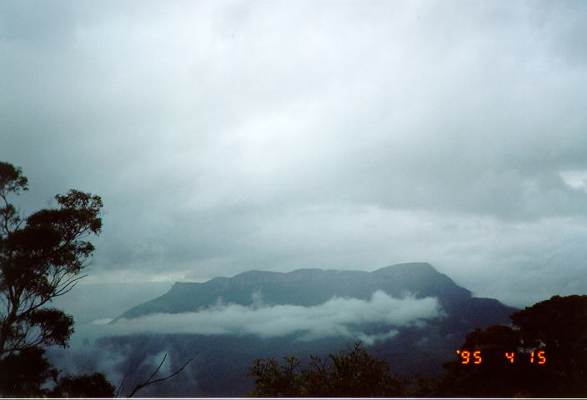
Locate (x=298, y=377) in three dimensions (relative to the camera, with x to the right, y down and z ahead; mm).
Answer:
(143, 5565, 13984)

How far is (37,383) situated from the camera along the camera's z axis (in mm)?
15180

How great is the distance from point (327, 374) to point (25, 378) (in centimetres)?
1007

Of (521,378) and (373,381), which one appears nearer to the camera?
(373,381)

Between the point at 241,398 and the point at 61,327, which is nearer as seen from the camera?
the point at 241,398

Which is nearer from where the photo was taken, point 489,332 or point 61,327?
point 61,327

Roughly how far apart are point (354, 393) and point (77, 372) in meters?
9.50

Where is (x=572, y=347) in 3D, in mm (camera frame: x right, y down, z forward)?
(12371, 6565, 19844)

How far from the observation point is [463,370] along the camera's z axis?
787 inches

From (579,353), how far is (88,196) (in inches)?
847

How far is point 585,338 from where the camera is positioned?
65.3 ft

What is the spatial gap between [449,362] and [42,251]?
17929mm

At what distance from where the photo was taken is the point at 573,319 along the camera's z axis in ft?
67.9

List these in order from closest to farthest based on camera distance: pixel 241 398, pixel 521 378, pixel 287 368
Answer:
pixel 241 398
pixel 287 368
pixel 521 378

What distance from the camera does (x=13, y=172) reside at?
16.0 meters

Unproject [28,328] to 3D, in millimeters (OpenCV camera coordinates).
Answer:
(-8867, 4315, 14984)

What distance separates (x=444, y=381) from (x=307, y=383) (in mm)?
8708

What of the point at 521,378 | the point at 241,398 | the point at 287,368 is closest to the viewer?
the point at 241,398

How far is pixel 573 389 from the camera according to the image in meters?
18.7

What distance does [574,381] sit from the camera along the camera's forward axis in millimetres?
18734

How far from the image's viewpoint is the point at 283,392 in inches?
536

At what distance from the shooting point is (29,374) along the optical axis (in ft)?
49.3

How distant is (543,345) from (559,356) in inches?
28.6
